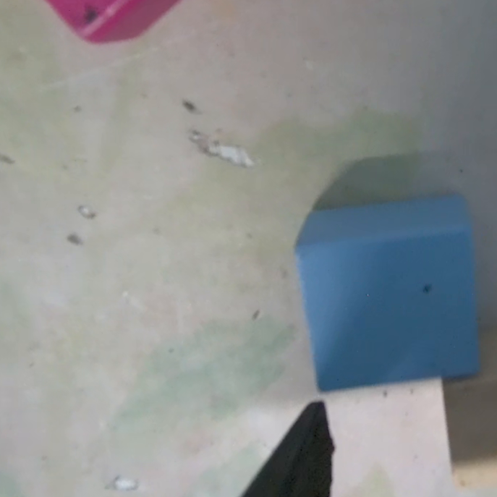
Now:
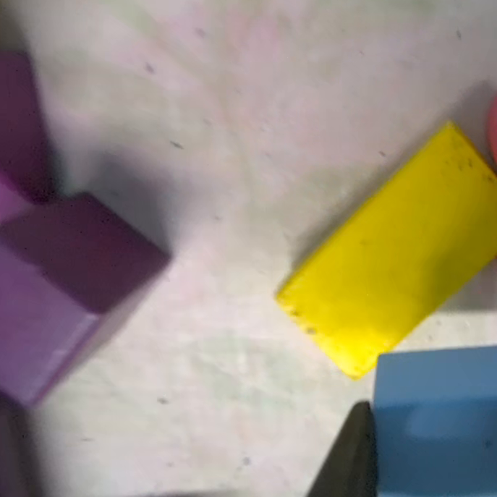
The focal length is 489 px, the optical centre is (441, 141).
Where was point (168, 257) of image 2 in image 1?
out of view
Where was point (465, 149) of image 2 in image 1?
out of view
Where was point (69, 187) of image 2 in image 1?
out of view
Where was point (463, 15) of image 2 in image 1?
out of view
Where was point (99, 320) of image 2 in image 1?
out of view
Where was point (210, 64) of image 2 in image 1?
out of view
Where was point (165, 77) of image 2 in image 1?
out of view
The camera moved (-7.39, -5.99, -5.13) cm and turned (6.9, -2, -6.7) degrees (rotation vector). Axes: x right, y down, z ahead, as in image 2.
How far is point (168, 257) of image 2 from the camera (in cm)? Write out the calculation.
In image 1: out of view, so can't triangulate
Estimated depth ≈ 13.2 cm
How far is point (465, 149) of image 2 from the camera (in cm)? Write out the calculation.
In image 1: out of view, so can't triangulate
Estimated depth ≈ 11.6 cm
